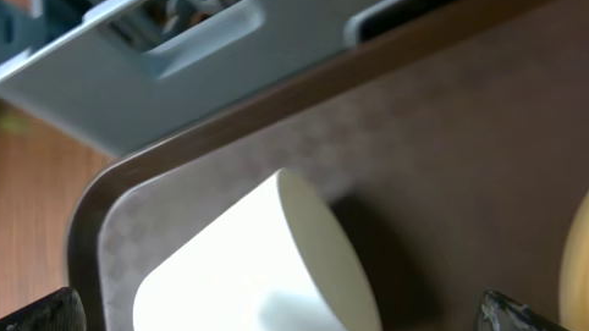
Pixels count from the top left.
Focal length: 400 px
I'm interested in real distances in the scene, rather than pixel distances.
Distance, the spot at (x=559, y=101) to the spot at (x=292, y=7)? about 5.0 in
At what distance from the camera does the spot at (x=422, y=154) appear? about 7.7 in
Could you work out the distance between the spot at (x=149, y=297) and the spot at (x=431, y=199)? about 5.2 in
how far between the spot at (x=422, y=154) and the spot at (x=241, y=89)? about 3.9 in
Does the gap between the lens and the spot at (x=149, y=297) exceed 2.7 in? yes
